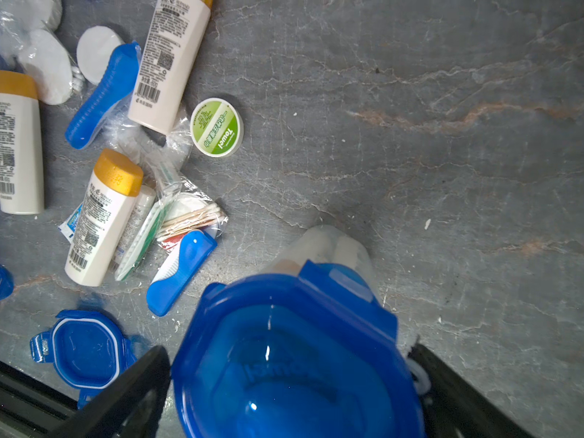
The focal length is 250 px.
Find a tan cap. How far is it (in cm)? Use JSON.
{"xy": [116, 171], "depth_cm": 19.3}
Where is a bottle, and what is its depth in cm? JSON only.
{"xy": [180, 20], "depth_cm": 18.9}
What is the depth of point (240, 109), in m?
0.216
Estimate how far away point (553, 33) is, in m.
0.183
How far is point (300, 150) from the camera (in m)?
0.215
